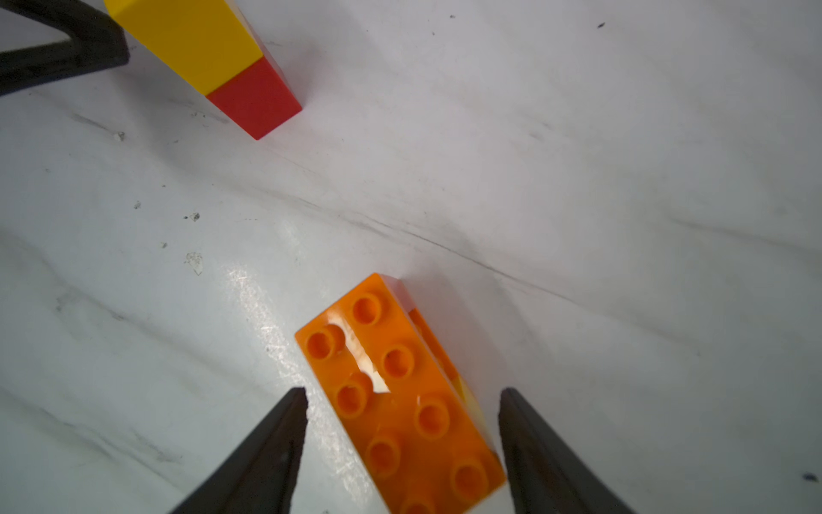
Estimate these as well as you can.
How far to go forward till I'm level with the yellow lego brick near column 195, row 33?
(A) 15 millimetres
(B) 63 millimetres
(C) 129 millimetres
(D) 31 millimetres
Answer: B
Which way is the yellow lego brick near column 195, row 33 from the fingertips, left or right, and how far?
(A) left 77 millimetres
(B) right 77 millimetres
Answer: A
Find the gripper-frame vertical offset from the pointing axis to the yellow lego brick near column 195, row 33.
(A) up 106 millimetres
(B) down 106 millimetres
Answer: A
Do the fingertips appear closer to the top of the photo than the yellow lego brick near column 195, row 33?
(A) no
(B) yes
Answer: A
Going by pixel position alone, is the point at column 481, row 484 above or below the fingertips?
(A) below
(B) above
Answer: A
